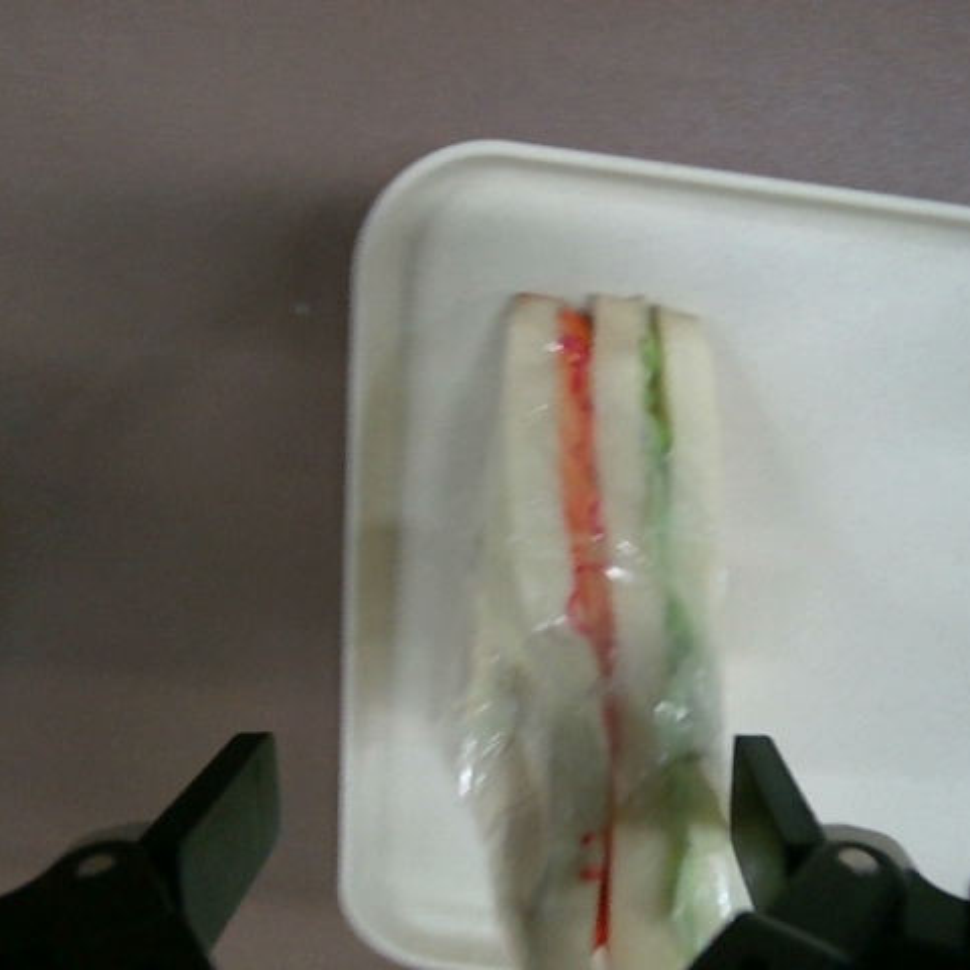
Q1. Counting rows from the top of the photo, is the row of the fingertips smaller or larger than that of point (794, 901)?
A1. The row number is smaller for the fingertips.

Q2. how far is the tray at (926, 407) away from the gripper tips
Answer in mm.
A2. roughly 140 mm

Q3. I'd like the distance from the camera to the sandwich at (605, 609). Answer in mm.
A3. 161 mm from the camera.

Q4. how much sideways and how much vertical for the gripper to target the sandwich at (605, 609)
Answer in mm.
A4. Just 19 mm to the right and 29 mm up.

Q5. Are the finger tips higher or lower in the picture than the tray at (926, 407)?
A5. The finger tips are lower in the picture.

